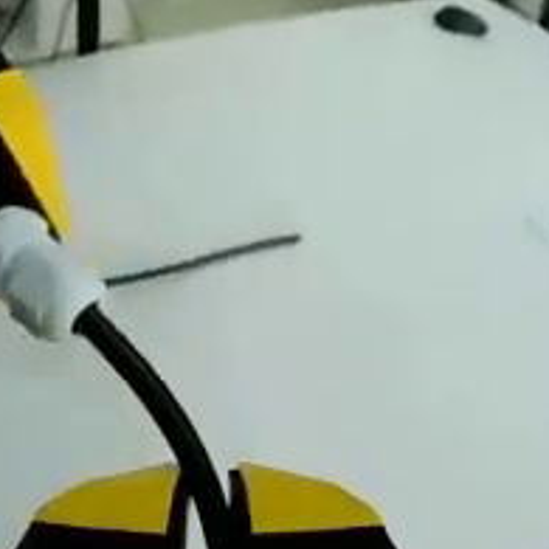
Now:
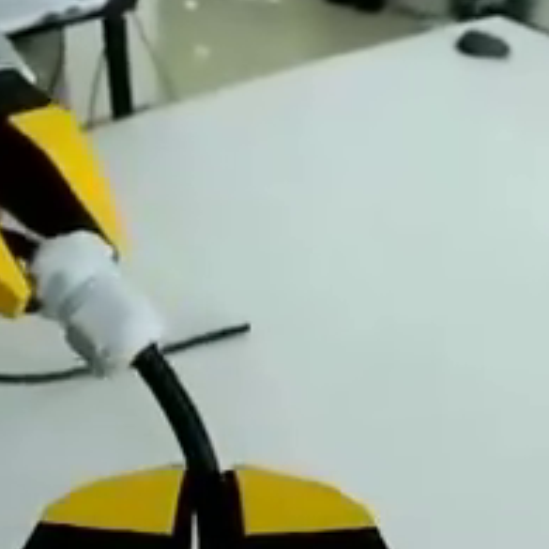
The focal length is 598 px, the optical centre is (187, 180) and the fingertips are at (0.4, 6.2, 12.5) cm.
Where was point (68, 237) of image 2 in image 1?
[11, 213]
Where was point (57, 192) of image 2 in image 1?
[4, 167]
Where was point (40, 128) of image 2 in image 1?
out of view
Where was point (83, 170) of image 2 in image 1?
[31, 142]
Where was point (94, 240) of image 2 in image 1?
[35, 219]
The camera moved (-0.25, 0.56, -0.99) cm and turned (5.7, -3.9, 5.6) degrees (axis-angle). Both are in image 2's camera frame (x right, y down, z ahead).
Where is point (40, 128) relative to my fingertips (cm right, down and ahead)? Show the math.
In image 1: out of view, so can't triangulate
Depth by eye ≈ 15.2 cm
Right of the camera = (x - centre x) × depth / focal length = (40 - 187) × 15.2 / 598 = -3.7 cm
Down from the camera = (y - centre y) × depth / focal length = (128 - 180) × 15.2 / 598 = -1.3 cm
From the fingertips = (right, down, depth) - fingertips = (-3.7, -1.3, 15.2) - (0.4, 6.2, 12.5) = (-4.1, -7.5, 2.7) cm
Would closing now pinch that exact spot? no
